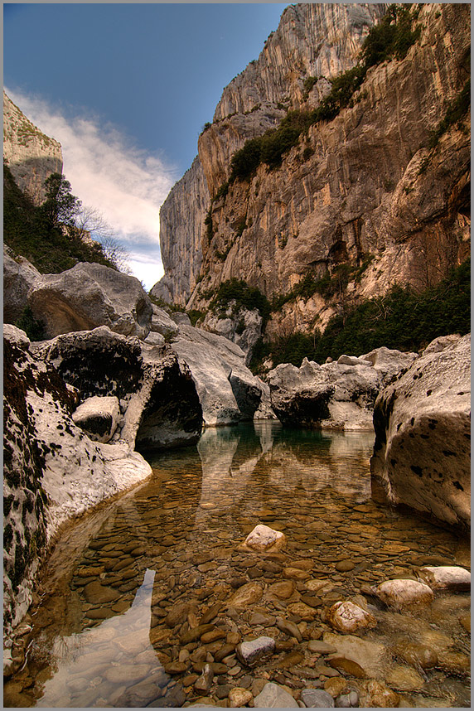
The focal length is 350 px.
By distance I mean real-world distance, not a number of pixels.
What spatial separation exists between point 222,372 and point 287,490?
11524mm

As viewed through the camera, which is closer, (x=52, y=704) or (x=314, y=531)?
(x=52, y=704)

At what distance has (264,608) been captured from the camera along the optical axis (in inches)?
73.4

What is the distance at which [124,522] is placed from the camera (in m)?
3.19

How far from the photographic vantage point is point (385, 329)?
2212 centimetres

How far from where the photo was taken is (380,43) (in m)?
25.7

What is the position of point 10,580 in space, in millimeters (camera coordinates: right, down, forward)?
(-1148, 1139, 1771)

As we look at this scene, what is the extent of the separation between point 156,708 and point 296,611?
2.65 ft

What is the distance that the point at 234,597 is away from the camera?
198 centimetres

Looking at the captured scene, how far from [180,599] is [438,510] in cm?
218

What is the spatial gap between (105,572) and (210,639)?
101 centimetres

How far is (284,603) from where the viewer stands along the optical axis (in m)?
1.91

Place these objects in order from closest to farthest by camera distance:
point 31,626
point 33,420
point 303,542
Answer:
point 31,626, point 303,542, point 33,420

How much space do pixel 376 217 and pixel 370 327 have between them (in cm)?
912

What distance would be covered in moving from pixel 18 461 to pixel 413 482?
315 cm

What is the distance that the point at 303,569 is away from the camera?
225 centimetres

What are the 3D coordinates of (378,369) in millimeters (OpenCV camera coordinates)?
(5206, 504, 12891)

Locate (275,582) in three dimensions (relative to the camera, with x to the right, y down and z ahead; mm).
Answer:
(234, 1379, 2121)

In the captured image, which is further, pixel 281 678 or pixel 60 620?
pixel 60 620

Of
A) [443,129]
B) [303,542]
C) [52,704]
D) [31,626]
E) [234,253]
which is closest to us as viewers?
[52,704]

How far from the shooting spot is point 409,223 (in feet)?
77.4

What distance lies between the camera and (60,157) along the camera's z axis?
126ft
